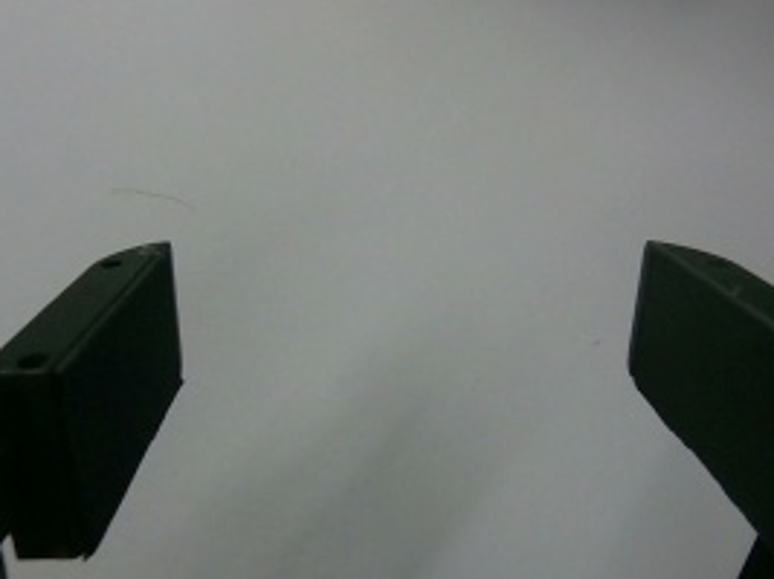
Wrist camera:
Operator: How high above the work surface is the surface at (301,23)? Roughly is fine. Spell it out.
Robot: zero centimetres
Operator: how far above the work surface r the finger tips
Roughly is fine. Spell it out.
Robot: seven centimetres
